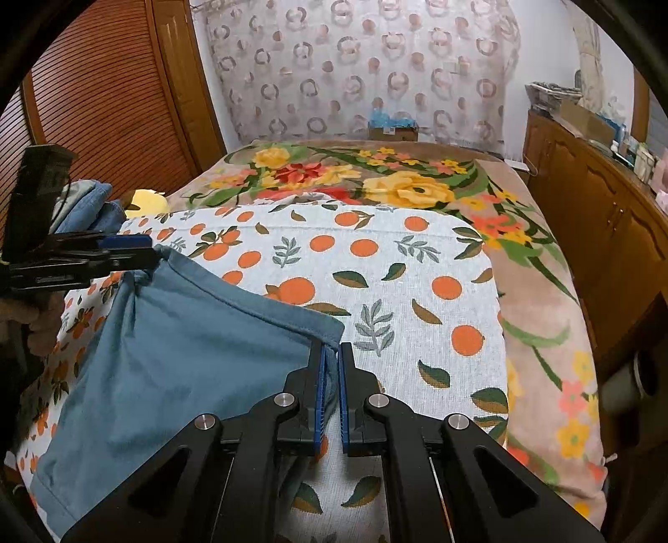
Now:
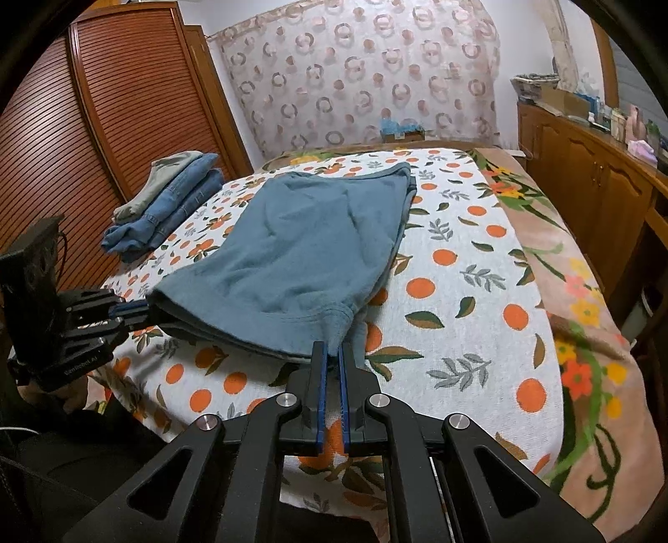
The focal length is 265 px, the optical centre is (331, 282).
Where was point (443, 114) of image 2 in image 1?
[442, 112]
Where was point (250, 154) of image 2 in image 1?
[225, 136]
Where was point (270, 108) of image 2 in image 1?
[250, 87]
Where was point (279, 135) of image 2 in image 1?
[257, 118]
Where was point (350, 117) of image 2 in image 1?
[336, 104]
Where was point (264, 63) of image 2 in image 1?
[249, 38]
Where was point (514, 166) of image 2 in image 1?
[520, 190]
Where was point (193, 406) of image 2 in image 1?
out of view
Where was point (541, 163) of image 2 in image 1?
[548, 185]
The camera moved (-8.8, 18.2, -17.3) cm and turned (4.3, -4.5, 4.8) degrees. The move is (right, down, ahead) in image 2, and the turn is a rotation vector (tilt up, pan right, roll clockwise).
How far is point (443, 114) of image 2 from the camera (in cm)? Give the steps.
In image 1: (442, 112)
Lens distortion: too large to triangulate
Estimated depth ~ 159.8 cm
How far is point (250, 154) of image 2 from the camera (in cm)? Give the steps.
In image 1: (225, 136)
Lens distortion: too large to triangulate
Estimated depth ~ 222.1 cm
